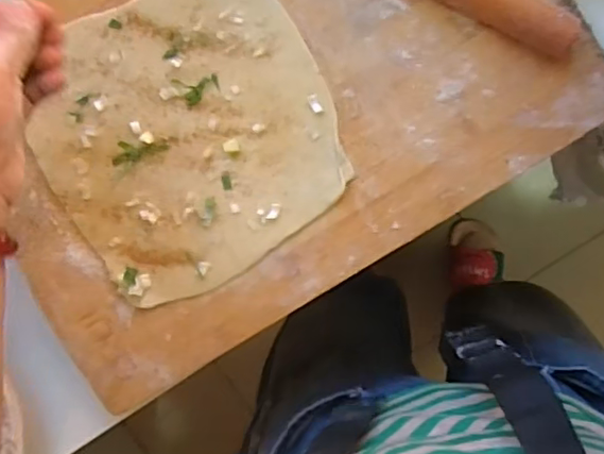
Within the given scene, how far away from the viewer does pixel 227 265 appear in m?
0.474

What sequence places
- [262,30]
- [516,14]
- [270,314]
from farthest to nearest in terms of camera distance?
[270,314]
[262,30]
[516,14]

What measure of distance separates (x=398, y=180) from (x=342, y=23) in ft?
0.379

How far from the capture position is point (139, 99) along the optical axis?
463 millimetres

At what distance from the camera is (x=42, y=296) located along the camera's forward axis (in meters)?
0.503

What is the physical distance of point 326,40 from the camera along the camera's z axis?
0.435 m

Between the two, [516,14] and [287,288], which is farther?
[287,288]

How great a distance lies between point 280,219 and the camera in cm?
46.0

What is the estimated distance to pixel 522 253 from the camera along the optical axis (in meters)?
1.298

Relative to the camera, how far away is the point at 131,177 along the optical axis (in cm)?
47.5

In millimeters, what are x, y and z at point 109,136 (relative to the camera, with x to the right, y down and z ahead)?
(-136, -67, 475)

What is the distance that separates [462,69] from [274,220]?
17.1 cm

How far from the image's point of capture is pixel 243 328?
488mm

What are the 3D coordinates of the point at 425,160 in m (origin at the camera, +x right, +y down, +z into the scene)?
(0.088, -0.048, 0.433)

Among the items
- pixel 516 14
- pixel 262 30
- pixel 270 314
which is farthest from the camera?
pixel 270 314

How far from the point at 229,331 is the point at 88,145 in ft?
0.562

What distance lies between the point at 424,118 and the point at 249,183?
13.3cm

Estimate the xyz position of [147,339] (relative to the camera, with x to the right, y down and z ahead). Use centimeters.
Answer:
(-11.4, 8.4, 49.8)

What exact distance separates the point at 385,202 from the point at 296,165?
2.71 inches

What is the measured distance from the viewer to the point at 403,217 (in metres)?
0.445

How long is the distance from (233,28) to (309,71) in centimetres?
6.1

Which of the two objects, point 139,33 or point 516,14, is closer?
point 516,14

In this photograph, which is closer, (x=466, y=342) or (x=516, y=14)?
(x=516, y=14)
